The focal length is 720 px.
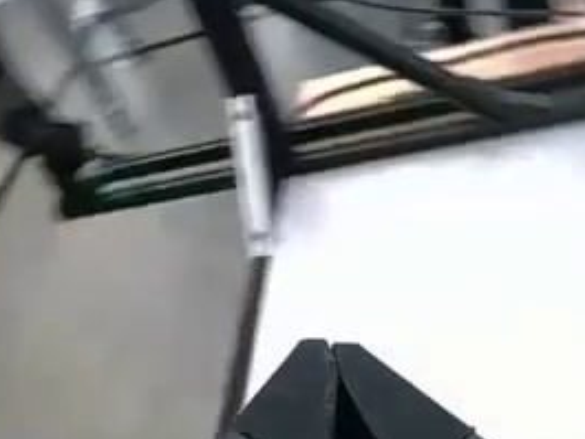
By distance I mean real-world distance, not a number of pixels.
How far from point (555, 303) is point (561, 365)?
0.192ft

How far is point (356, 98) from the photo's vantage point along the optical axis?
2.523 ft

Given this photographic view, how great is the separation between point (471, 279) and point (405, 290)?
0.054 m

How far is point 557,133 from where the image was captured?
69.6 centimetres

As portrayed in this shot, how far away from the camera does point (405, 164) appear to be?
29.00 inches

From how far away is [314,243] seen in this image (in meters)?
0.687

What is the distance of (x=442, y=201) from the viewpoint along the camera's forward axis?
0.675 m

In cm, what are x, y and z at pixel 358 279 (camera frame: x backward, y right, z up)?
(-63.2, 5.7, -5.3)

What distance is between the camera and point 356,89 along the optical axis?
78.5cm

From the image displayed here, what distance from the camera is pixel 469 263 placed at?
60.6 cm

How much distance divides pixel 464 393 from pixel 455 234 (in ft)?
0.552

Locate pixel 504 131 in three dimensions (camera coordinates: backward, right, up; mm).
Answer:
(-708, 204, 85)

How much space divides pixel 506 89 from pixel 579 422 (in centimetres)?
34.5

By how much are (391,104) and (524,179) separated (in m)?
0.155

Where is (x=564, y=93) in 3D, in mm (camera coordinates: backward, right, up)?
(-694, 255, 118)

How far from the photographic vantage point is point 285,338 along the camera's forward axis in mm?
604

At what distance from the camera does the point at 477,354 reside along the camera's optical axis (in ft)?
1.751
